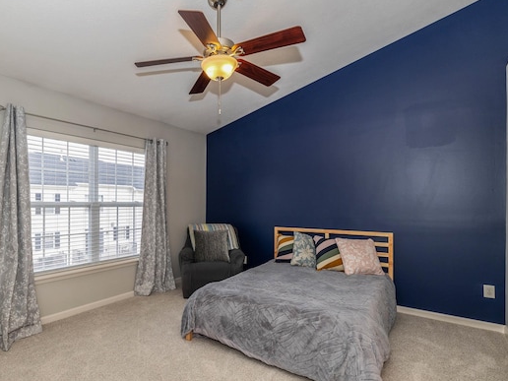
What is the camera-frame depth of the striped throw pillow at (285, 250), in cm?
395.9
